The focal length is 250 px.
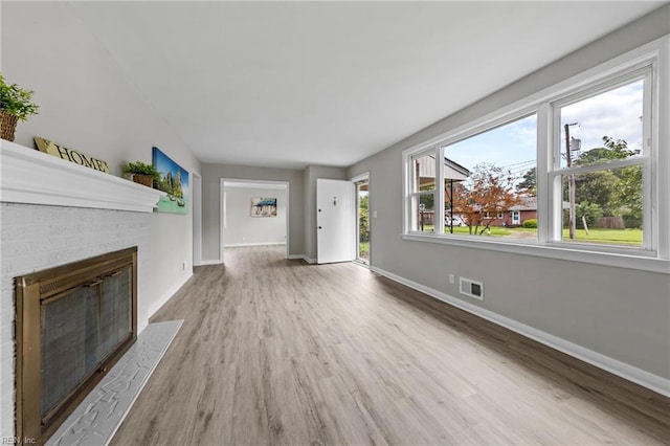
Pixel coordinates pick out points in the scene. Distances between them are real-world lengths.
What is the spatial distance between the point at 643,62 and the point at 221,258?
20.9 feet

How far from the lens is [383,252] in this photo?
14.7 feet

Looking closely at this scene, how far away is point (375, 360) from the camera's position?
1851 millimetres

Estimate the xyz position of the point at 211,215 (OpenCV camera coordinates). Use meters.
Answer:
(-2.76, -0.18, 5.62)

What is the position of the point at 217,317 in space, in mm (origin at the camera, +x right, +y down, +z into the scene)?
(-1235, 993, 2623)

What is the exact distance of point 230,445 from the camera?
3.79 feet

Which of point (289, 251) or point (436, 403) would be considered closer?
point (436, 403)

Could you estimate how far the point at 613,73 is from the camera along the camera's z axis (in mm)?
1715

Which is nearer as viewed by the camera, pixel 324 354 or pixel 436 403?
pixel 436 403

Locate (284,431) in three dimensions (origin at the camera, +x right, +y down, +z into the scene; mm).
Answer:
(-251, 1031, 1234)

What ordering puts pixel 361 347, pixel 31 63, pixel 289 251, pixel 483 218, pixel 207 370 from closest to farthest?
pixel 31 63 → pixel 207 370 → pixel 361 347 → pixel 483 218 → pixel 289 251

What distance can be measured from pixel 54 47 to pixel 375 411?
8.76 ft

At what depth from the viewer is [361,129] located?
3490 millimetres

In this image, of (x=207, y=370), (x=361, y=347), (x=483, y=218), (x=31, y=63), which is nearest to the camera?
(x=31, y=63)

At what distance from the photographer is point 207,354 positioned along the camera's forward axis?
75.5 inches

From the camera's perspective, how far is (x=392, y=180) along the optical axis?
4.25 meters

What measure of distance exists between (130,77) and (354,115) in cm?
221

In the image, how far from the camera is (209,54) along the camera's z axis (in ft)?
6.23

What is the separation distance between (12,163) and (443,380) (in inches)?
92.7

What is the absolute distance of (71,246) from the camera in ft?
4.46

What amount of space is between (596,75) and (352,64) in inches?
68.5

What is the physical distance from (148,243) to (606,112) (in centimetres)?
389

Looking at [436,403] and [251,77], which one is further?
[251,77]
